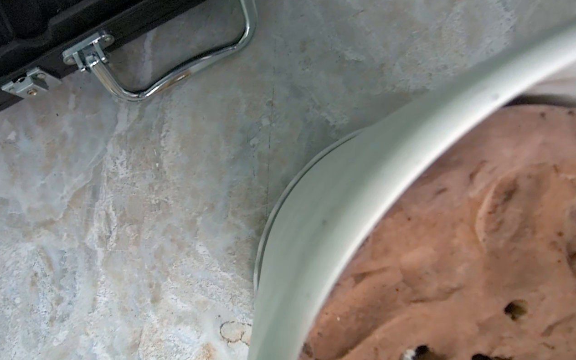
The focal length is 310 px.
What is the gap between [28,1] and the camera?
0.20 meters

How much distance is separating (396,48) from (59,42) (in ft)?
0.72

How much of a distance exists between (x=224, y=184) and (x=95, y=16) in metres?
0.12

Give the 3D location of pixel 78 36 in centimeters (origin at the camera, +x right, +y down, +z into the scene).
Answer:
(-12.9, -8.2, 18.5)

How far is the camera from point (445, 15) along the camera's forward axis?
0.23 meters

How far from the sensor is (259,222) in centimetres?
22.8

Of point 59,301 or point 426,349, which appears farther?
point 59,301

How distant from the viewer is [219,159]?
22.5cm

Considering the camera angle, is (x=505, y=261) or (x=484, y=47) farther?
(x=484, y=47)

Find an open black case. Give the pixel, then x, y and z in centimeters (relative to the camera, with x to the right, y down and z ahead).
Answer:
(13, 32), at (-18.4, -9.3, 19.8)

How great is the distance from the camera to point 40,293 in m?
0.22

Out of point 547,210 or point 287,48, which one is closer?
point 547,210

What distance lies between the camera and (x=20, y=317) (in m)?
0.22

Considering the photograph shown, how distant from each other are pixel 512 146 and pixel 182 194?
195mm

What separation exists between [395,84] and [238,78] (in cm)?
11.1

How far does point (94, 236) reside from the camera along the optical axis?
221mm

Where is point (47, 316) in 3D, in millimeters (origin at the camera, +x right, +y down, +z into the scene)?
(-195, 103, 219)

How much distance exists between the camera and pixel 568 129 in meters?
0.09
